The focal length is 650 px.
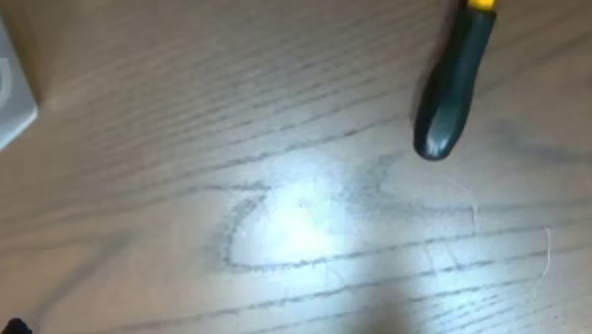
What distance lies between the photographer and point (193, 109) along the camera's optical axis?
0.337m

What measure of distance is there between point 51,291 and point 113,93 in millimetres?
138

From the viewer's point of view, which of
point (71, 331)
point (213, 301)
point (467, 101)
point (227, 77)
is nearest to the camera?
point (467, 101)

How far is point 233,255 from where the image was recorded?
1.217ft

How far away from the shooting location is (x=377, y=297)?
0.368m

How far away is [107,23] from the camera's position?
12.81 inches

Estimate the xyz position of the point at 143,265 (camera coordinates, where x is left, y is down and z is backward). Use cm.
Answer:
(8.8, 5.7, -38.2)

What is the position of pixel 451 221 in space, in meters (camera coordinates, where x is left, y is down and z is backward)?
(-0.083, 0.029, -0.342)

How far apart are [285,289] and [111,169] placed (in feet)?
0.385

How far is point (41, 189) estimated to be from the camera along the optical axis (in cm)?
37.1

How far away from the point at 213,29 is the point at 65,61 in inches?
3.16

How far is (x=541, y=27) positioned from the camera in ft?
0.964

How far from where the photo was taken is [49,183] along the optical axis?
1.210ft

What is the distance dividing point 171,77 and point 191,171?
0.052 m

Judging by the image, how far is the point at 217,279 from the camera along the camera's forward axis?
14.92 inches

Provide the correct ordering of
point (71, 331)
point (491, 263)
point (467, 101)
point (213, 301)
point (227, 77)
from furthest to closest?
point (71, 331) → point (213, 301) → point (491, 263) → point (227, 77) → point (467, 101)

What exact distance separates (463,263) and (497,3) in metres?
0.141

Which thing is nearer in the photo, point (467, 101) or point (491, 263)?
point (467, 101)

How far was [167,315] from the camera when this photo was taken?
395 mm

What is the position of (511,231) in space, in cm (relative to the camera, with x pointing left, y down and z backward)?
(-11.5, 3.4, -33.9)

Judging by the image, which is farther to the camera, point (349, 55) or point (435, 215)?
point (435, 215)

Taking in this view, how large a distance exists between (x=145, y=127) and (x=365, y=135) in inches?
4.54

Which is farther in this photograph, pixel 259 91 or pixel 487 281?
pixel 487 281
